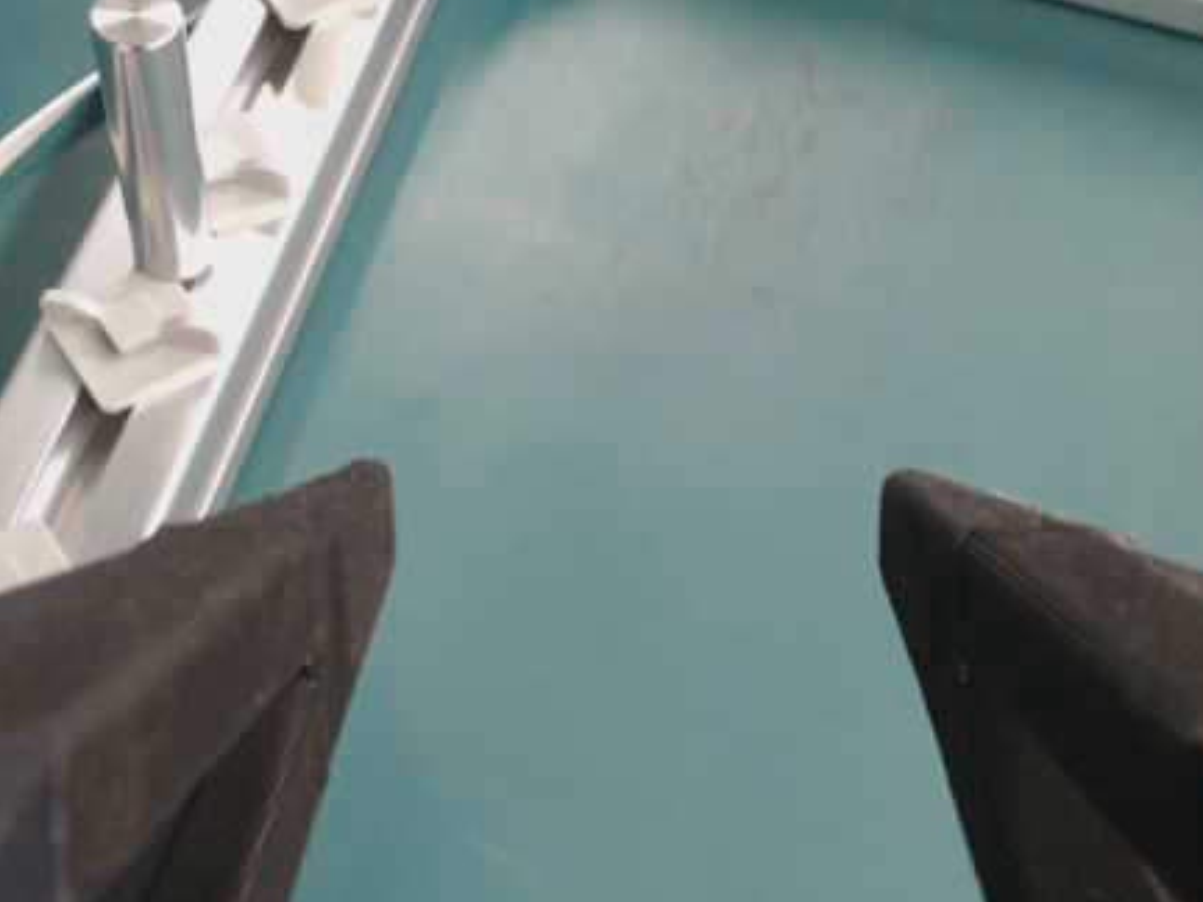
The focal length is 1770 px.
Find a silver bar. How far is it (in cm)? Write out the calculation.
Position in the image: (137, 23)
Edges: (108, 138), (197, 128)
Size in the image = sqrt((197 - 108)^2 + (138 - 128)^2) = 90 px
Real size ≈ 1.2 cm
Depth = focal length * real size / size in the image = 1770 * 1.2 / 90 = 23.6 cm
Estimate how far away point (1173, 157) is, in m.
0.353
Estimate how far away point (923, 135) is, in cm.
34.8
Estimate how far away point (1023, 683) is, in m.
0.127
